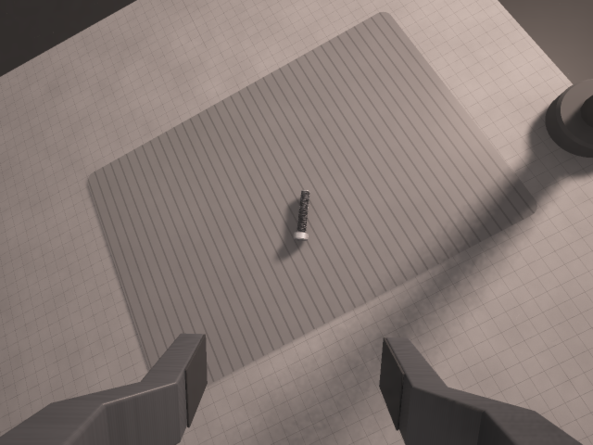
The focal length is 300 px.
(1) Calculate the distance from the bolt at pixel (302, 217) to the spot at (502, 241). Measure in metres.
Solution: 0.232 metres.
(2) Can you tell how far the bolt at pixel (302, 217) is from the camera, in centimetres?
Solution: 36.7 centimetres.
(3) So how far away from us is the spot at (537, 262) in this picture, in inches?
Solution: 13.1 inches.
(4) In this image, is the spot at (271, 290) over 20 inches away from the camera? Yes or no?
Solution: No.
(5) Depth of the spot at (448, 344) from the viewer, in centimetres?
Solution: 32.9 centimetres.
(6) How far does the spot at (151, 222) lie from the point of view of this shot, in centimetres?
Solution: 41.3 centimetres.
